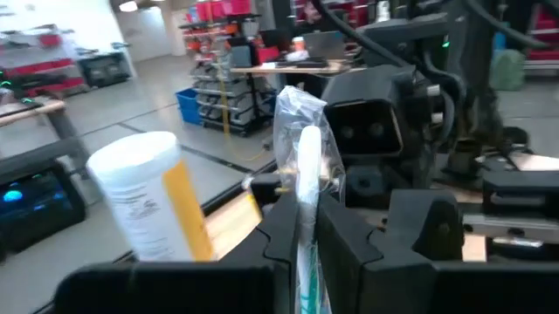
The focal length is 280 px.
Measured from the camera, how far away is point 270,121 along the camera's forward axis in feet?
11.69

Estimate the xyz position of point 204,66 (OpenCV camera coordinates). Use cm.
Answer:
(-94.0, -113.9, 344.9)

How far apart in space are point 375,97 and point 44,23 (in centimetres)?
603.9

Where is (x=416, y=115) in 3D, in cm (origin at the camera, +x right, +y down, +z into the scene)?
(7.8, -2.6, 16.3)

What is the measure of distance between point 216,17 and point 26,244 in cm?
247.4

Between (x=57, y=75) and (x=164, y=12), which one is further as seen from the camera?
(x=164, y=12)

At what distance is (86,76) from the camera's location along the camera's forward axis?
4909 mm

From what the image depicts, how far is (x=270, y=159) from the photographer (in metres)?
2.74

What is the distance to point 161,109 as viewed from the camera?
15.904ft

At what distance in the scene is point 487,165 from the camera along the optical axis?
0.53 m

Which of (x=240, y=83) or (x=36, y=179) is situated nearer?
(x=36, y=179)

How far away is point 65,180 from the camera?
2.13m

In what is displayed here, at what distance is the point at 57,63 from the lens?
4570mm

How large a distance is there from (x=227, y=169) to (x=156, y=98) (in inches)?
122.72

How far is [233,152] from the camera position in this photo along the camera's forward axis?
3008mm

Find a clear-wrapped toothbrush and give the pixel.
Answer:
[305, 148]

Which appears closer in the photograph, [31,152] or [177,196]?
[177,196]

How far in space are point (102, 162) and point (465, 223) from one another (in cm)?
36.0
